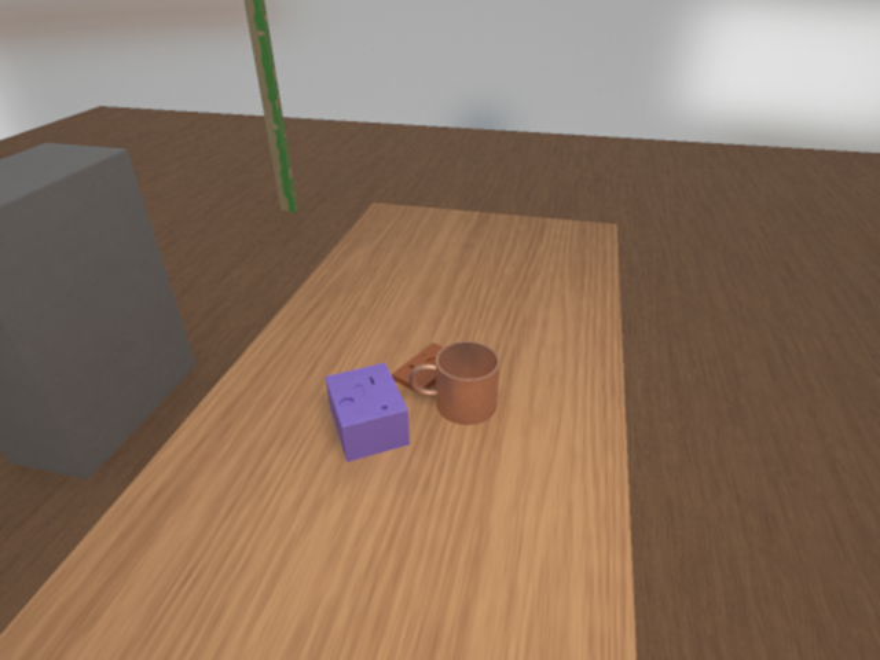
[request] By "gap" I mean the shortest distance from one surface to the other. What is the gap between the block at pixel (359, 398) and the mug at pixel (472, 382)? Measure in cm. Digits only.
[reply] 2.6
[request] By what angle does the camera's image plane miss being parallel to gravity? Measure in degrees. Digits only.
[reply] 35
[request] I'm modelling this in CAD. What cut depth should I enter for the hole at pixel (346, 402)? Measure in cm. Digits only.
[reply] 0.6
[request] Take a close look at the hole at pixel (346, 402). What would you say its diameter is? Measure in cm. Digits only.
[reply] 1.9
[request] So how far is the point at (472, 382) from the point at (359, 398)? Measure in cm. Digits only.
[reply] 14.5
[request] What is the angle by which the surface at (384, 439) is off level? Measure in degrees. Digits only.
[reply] 90
